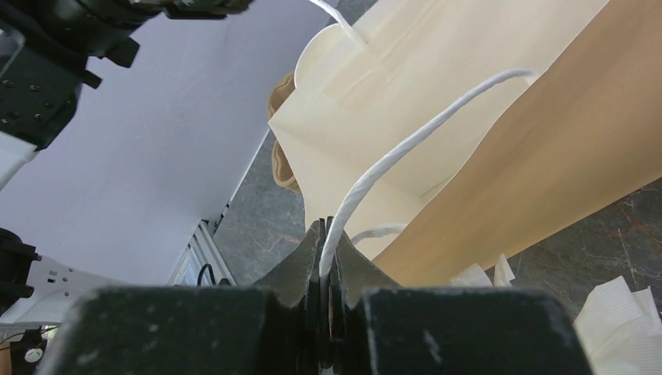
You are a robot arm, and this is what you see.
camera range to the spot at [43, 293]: 0.38 m.
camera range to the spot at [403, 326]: 0.03 m.
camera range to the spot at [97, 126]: 0.64 m.
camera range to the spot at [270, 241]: 0.63 m.
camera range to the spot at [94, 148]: 0.65 m.
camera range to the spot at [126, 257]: 0.79 m.
